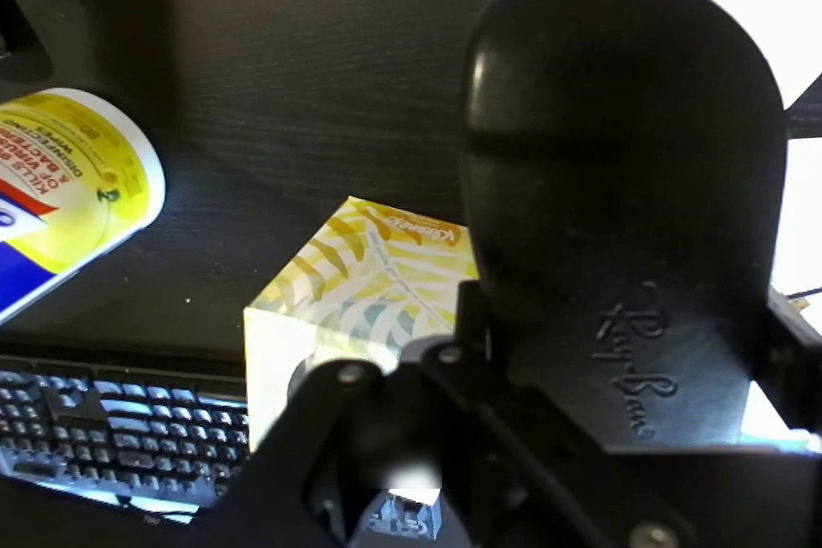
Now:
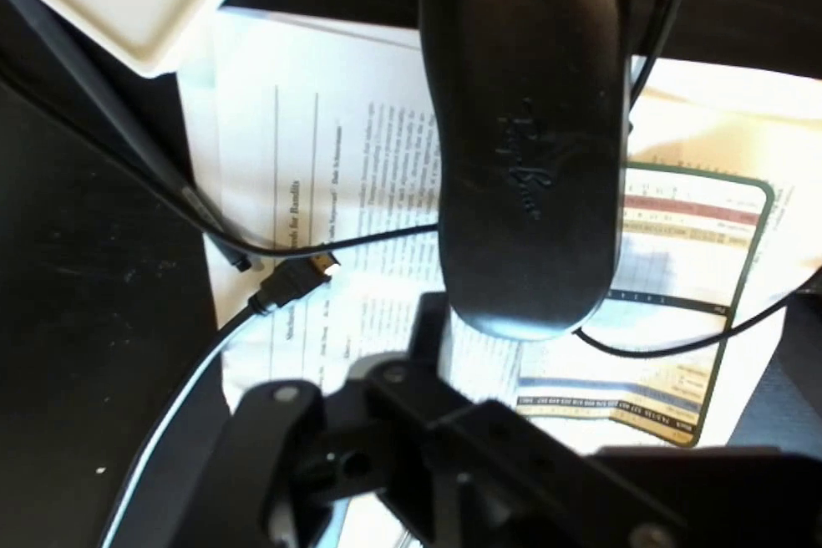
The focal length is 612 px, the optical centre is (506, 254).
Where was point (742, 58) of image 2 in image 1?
out of view
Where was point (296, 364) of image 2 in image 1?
hidden
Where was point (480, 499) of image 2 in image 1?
on the gripper
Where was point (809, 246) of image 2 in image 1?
out of view
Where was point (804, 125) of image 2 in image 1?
out of view
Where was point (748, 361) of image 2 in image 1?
out of view
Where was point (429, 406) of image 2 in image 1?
on the gripper
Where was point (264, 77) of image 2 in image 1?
hidden
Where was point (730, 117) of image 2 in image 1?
out of view
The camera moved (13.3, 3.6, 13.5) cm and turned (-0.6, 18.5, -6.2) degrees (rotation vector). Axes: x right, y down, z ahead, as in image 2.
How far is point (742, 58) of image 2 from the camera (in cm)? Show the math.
Match in image 1: out of view, so can't triangulate
Estimated depth ≈ 25.2 cm
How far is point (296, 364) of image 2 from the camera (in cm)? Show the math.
Match in image 1: hidden, so can't triangulate
Estimated depth ≈ 32.2 cm
